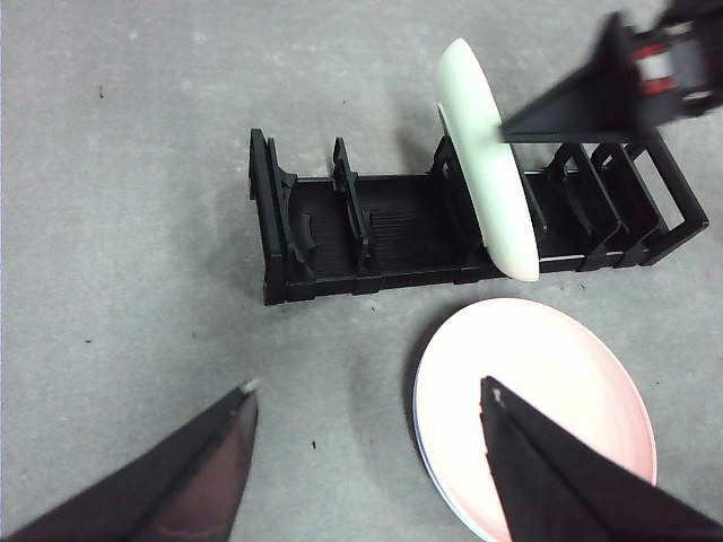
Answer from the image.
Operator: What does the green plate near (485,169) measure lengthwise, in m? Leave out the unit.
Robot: 0.175
